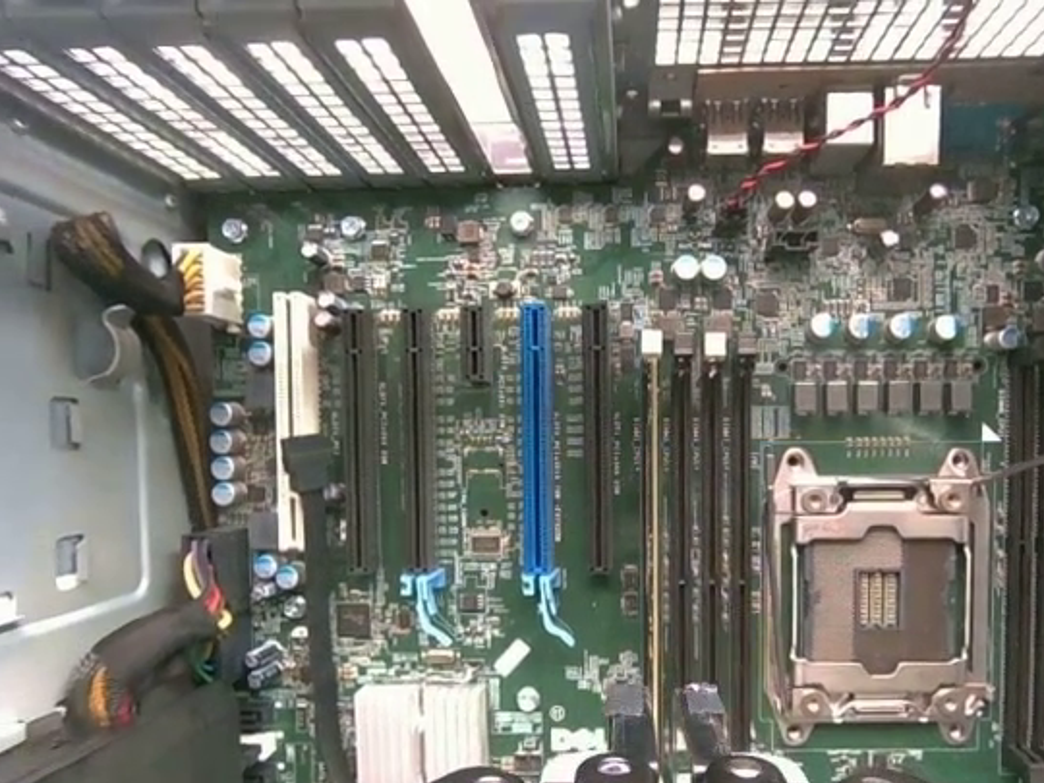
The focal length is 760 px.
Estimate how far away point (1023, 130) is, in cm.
25.3
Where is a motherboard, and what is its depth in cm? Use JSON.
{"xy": [666, 430], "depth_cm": 26.3}
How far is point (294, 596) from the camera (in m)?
0.269
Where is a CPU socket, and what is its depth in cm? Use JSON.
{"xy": [876, 561], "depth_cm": 26.1}
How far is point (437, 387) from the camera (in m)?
0.266
